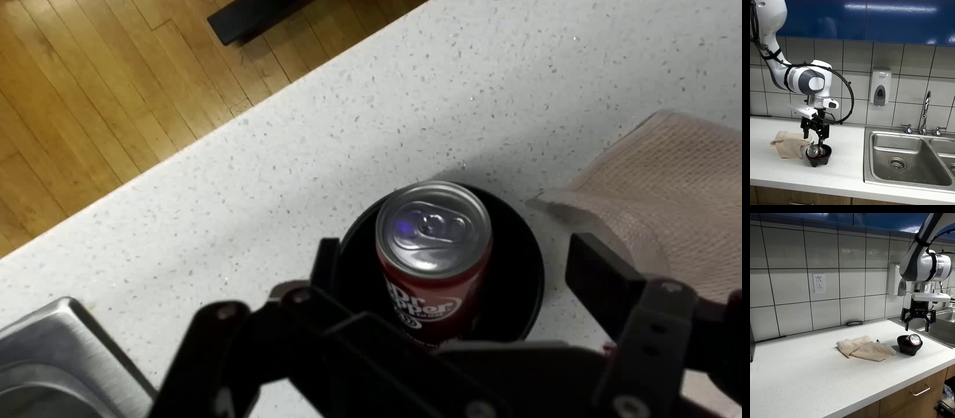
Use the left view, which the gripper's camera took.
<question>For a two-finger grasp, how wide is the can @ <435, 289>? Don't use digits.</question>
<answer>Six centimetres</answer>
<question>How far is the can @ <435, 289> away from the round bowl @ <518, 273>? Don't use digits.</question>
<answer>Seven centimetres</answer>
<question>What's the z-distance of the round bowl @ <518, 273> from the camera? Don't use digits.</question>
<answer>Twenty-five centimetres</answer>
